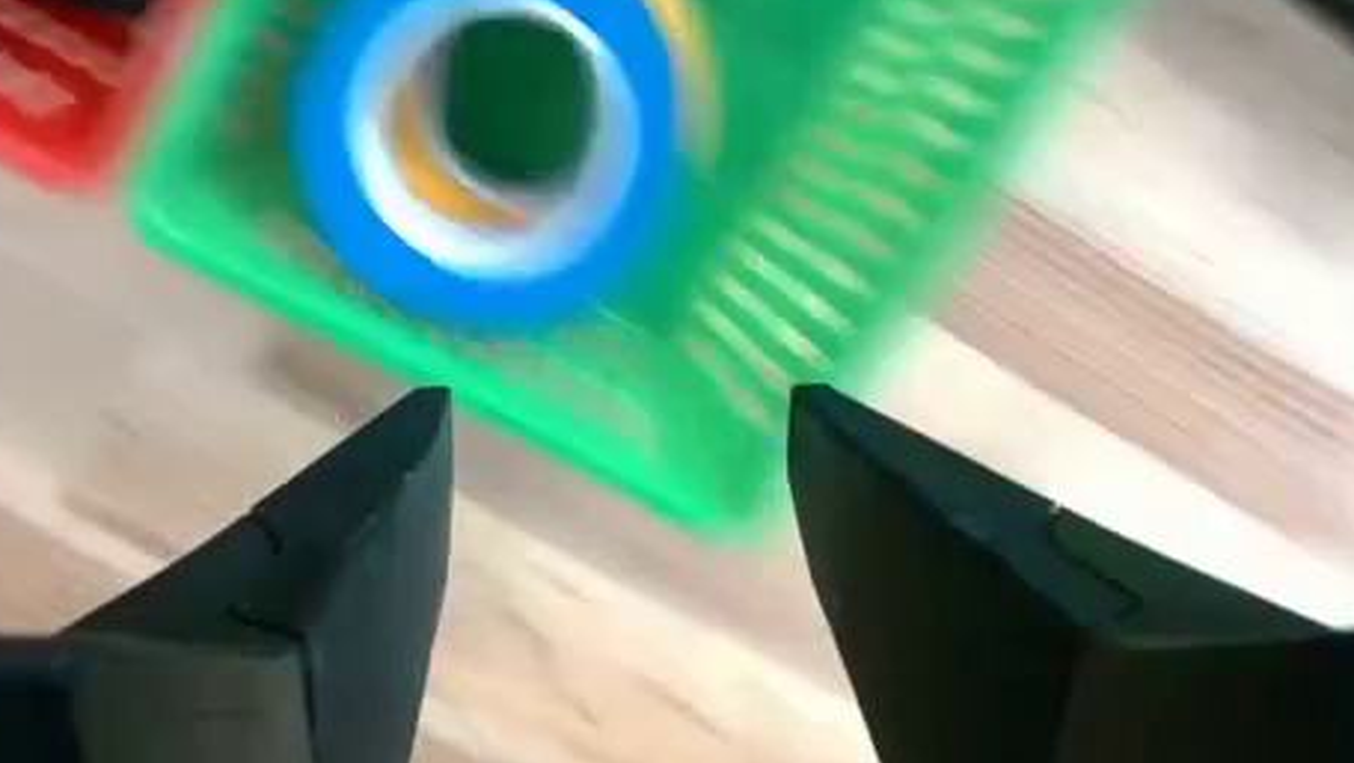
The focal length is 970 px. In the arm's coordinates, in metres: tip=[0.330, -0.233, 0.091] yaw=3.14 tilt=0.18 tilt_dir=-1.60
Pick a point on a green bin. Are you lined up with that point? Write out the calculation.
Green bin: at (764, 114)
Going straight down, the gripper lands at: (608, 327)
Error right in the image ~ 0.036 m
Error up in the image ~ 0.032 m
Image right, in the arm's axes = (cos(yaw), sin(yaw)) = (cos(3.14), sin(3.14)) = (-1.000, 0.002)
Image up, in the arm's axes = (-sin(yaw), cos(yaw)) = (-0.002, -1.000)
Move = error right * image right + error up * image up = 0.036 * (-1.000, 0.002) + 0.032 * (-0.002, -1.000) = (-0.036, -0.032) m
New position = tip + move = (0.330, -0.233) + (-0.036, -0.032) = (0.294, -0.265) m
Length of the move = sqrt((-0.036)**2 + (-0.032)**2) = 0.048 m
Lined up (within 0.02 m)? 0.048 >= 0.02, so no
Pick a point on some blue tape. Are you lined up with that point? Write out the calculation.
Blue tape: at (500, 126)
Going straight down, the gripper lands at: (608, 327)
Error right in the image ~ -0.018 m
Error up in the image ~ 0.030 m
Image right, in the arm's axes = (cos(yaw), sin(yaw)) = (cos(3.14), sin(3.14)) = (-1.000, 0.002)
Image up, in the arm's axes = (-sin(yaw), cos(yaw)) = (-0.002, -1.000)
Move = error right * image right + error up * image up = -0.018 * (-1.000, 0.002) + 0.030 * (-0.002, -1.000) = (0.018, -0.030) m
New position = tip + move = (0.330, -0.233) + (0.018, -0.030) = (0.348, -0.263) m
Length of the move = sqrt(0.018**2 + (-0.030)**2) = 0.035 m
Lined up (within 0.02 m)? 0.035 >= 0.02, so no
